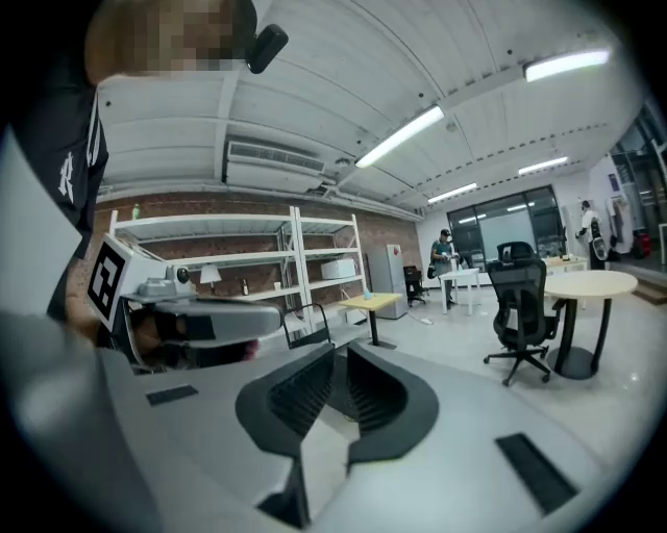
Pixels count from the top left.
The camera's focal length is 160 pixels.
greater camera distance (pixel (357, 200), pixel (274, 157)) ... Pixel (357, 200).
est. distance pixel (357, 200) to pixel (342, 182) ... 0.6m.
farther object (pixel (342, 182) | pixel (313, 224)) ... Pixel (342, 182).
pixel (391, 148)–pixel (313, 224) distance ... 1.4m.
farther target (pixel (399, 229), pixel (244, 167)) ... Pixel (399, 229).
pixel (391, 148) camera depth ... 1.6m.
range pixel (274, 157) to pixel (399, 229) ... 4.0m.
